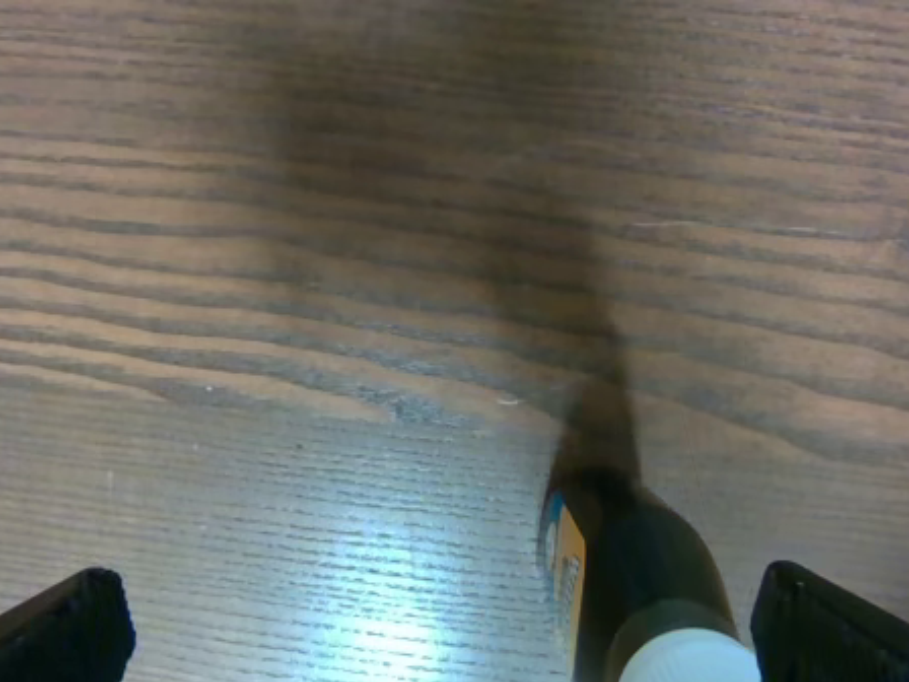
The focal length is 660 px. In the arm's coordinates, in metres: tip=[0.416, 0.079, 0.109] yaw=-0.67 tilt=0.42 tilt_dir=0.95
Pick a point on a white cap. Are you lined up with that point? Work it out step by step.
White cap: at (692, 680)
Spot straight below the gripper: (429, 455)
Offset right in the image ~ 0.044 m
Offset up in the image ~ -0.016 m
Image right, in the arm's axes = (cos(yaw), sin(yaw)) = (cos(-0.67), sin(-0.67)) = (0.784, -0.621)
Image up, in the arm's axes = (-sin(yaw), cos(yaw)) = (0.621, 0.784)
Move = offset right * image right + offset up * image up = 0.044 * (0.784, -0.621) + (-0.016) * (0.621, 0.784) = (0.025, -0.040) m
New position = tip + move = (0.416, 0.079) + (0.025, -0.040) = (0.441, 0.039) m
Distance to move = sqrt(0.025**2 + (-0.040)**2) = 0.047 m
Lined up (within 0.02 m)? 0.047 >= 0.02, so no
